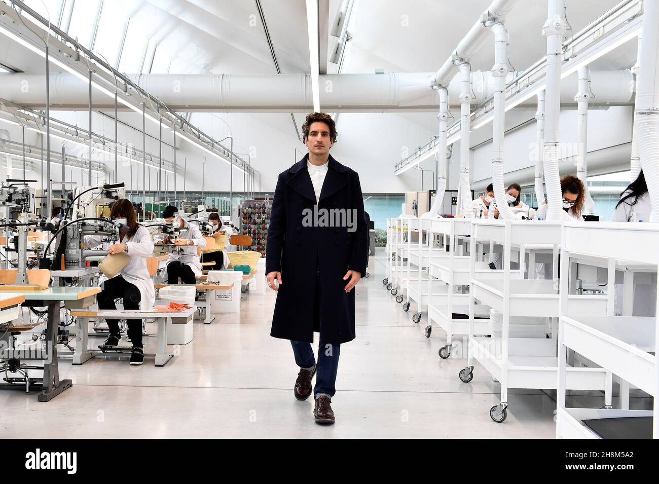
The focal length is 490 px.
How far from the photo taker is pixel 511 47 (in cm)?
793

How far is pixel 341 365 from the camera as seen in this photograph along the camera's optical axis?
4.05 m

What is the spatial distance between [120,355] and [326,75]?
6.05 metres

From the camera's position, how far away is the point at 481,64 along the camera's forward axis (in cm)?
914

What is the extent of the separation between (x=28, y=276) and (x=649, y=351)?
3488 mm

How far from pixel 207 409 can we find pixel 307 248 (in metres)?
1.20

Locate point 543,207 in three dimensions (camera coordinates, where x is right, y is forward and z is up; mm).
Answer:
(2101, 4812, 343)

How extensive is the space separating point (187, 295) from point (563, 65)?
480 centimetres

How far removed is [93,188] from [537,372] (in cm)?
348

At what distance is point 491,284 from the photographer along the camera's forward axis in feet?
11.4

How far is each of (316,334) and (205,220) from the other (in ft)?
7.65

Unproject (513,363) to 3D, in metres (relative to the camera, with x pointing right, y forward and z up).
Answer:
(1.15, 3.07, -0.76)

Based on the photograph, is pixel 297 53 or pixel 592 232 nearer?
pixel 592 232

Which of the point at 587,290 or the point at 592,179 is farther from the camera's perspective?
the point at 592,179

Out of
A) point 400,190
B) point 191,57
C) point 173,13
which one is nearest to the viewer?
point 173,13

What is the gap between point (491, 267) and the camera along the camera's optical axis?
5.06 m

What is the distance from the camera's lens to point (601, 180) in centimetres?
1042

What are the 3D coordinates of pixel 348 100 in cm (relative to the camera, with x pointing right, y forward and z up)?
(32, 856, 247)

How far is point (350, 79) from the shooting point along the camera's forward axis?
8438 mm

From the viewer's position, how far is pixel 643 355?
4.89 ft

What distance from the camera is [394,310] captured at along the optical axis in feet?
21.9
